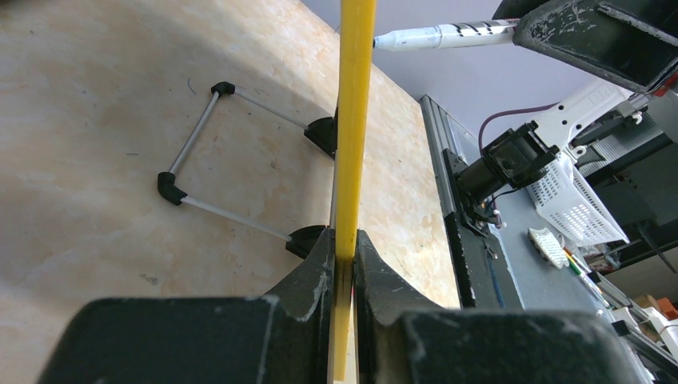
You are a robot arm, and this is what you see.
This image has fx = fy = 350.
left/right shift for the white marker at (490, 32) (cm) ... 6.3 right
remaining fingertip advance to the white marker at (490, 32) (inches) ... 2.7
